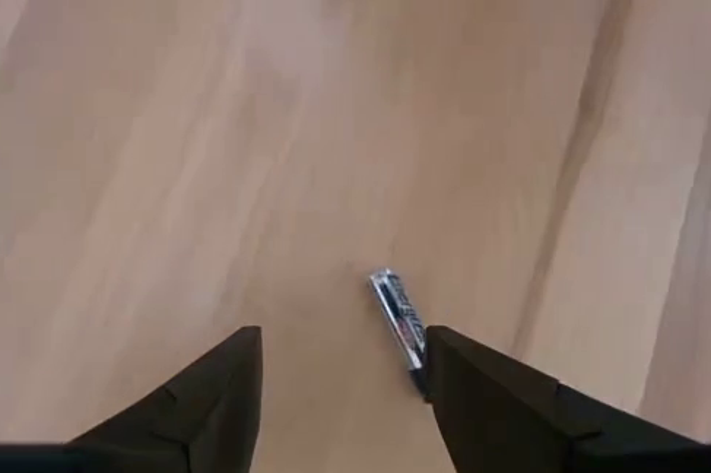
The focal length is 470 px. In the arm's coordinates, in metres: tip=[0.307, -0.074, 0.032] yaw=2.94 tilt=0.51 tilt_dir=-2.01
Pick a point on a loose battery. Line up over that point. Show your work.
Loose battery: at (400, 318)
Where the gripper would land: (317, 347)
Error right in the picture ≈ 0.026 m
Error up in the picture ≈ 0.008 m
Picture right, in the arm's axes = (cos(yaw), sin(yaw)) = (cos(2.94), sin(2.94)) = (-0.980, 0.200)
Picture up, in the arm's axes = (-sin(yaw), cos(yaw)) = (-0.200, -0.980)
Move = error right * picture right + error up * picture up = 0.026 * (-0.980, 0.200) + 0.008 * (-0.200, -0.980) = (-0.027, -0.003) m
Goal = tip + move = (0.307, -0.074) + (-0.027, -0.003) = (0.280, -0.077) m
Length of the move = sqrt((-0.027)^2 + (-0.003)^2) = 0.027 m
Lined up already (within 0.02 m)? 0.027 >= 0.02, so no
